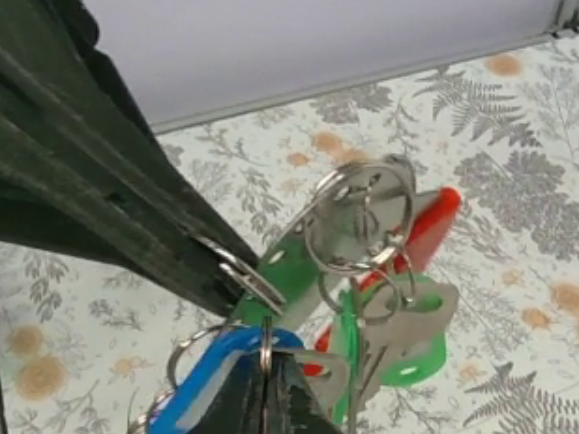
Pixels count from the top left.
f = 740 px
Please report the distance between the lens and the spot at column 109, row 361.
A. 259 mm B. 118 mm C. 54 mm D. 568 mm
D. 568 mm
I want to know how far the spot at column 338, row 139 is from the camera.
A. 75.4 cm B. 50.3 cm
A. 75.4 cm
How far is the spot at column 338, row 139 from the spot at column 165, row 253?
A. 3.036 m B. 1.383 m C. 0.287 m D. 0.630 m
D. 0.630 m
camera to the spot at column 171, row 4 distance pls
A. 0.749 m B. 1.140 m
A. 0.749 m
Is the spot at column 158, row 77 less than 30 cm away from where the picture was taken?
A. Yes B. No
B. No
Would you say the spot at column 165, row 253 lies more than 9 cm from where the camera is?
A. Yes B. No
A. Yes
